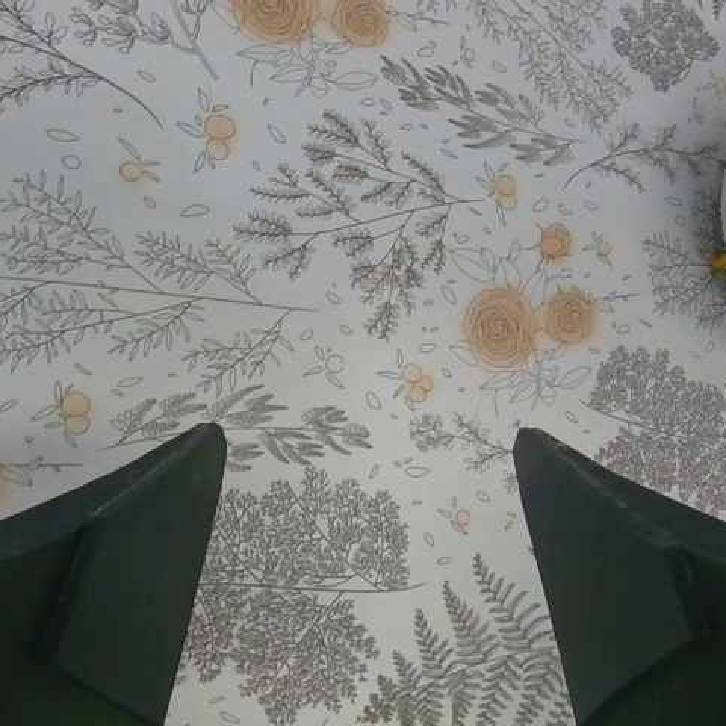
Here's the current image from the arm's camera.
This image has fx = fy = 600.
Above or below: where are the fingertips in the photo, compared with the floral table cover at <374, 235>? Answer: below
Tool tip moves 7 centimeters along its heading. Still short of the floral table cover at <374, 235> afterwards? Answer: yes
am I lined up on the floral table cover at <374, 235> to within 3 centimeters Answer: no
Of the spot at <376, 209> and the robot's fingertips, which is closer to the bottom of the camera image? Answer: the robot's fingertips
